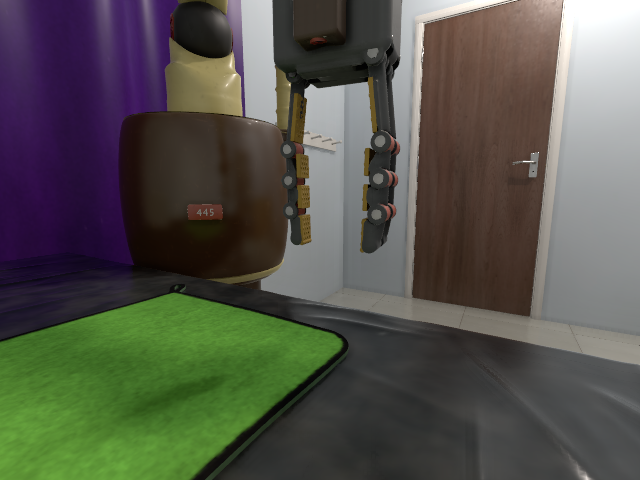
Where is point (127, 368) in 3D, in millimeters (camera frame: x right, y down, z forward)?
(-160, 107, 262)

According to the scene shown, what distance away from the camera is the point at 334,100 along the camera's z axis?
241.9 cm

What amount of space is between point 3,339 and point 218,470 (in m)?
0.298

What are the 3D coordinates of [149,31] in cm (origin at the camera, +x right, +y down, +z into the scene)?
(-62.0, -75.8, 114.9)

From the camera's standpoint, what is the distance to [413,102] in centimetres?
228.9

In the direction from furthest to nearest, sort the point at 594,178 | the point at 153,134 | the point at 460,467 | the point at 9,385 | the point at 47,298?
the point at 594,178
the point at 153,134
the point at 47,298
the point at 9,385
the point at 460,467

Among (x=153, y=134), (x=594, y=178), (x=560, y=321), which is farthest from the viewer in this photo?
(x=560, y=321)

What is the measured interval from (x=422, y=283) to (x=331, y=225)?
841 millimetres

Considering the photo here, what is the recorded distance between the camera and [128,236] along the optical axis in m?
0.641

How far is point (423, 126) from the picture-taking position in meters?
2.292

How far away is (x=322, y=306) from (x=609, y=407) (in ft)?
0.899

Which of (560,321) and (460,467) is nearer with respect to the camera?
(460,467)

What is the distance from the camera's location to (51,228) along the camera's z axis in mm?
934

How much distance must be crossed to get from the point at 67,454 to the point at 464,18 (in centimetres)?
270.0

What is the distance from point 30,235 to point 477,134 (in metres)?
2.356

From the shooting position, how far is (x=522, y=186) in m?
2.043

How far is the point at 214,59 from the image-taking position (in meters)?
0.675

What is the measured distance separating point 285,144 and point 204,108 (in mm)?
467

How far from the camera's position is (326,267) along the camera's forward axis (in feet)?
8.234

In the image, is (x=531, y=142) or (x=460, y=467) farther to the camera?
(x=531, y=142)

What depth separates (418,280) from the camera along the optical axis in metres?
2.463

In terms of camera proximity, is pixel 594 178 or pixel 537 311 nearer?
pixel 594 178

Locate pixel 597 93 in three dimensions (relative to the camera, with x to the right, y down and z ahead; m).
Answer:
(1.585, -0.837, 1.804)
